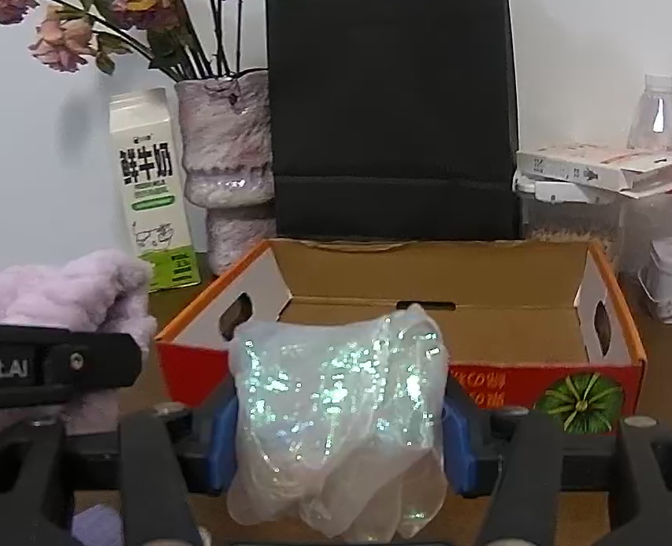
what's the real distance the spot at pixel 629,46 to the spot at pixel 65,145
(Unit: inches) 32.7 inches
Find out if the spot at pixel 443,145 is farther than 40 inches from the camera
(yes/no) no
What is the distance between the camera and the spot at pixel 472,219, in inches? 21.7 inches
